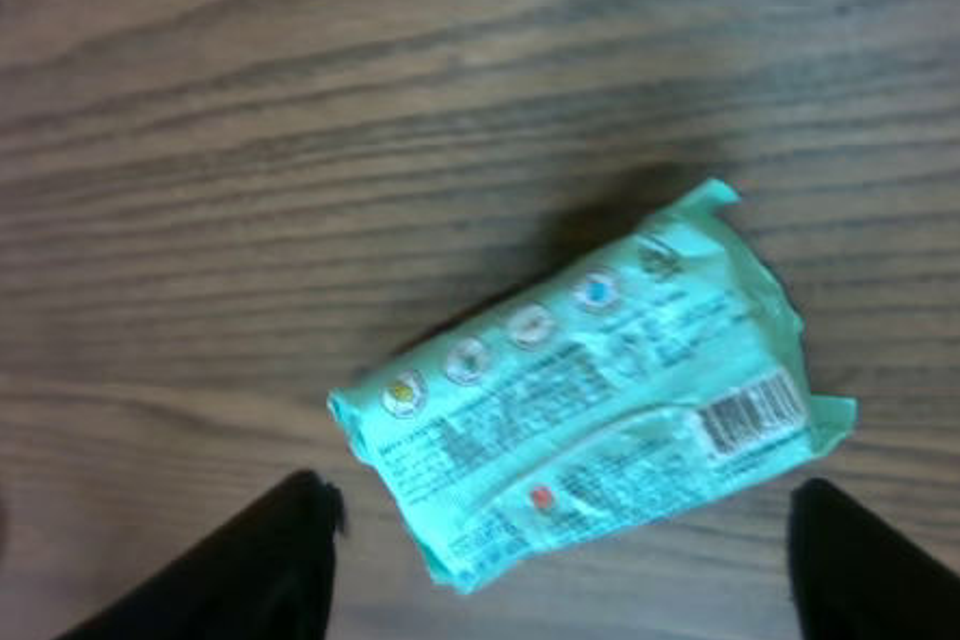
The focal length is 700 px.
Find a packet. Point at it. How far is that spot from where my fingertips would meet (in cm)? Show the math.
Where the fingertips would meet: pixel (578, 511), depth: about 9.5 cm
Packet: pixel (608, 405), depth: about 18.1 cm
Ahead = object depth - fingertip depth = 18.1 - 9.5 = 8.6 cm
Right of the fingertips: about 0.8 cm
Down from the fingertips: about 0.4 cm
Total distance = sqrt(ahead^2 + right^2 + down^2) = sqrt(8.6^2 + 0.8^2 + 0.4^2) = 8.6 cm
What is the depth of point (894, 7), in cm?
17.4
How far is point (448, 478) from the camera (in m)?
0.184
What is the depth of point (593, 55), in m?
0.186
